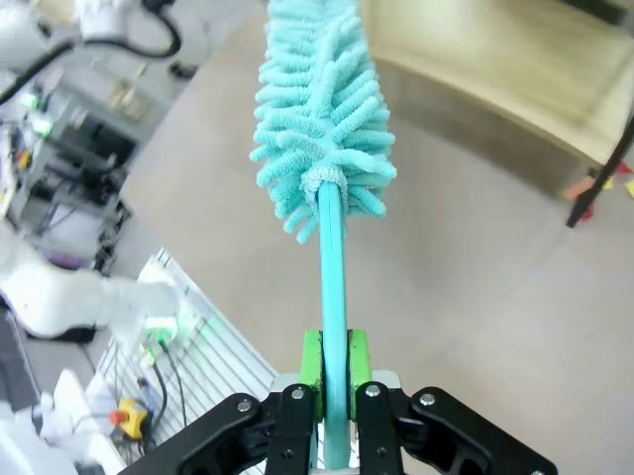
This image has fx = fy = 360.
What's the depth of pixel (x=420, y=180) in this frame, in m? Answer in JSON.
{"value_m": 0.472}
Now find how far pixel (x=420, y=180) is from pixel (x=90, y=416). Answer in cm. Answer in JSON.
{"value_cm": 88.6}
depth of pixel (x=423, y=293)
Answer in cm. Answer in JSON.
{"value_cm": 44.0}
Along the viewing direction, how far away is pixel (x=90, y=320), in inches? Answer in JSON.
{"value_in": 22.7}
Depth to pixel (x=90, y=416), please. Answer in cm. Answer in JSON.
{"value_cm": 71.1}
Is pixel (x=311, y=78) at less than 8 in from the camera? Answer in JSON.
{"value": true}
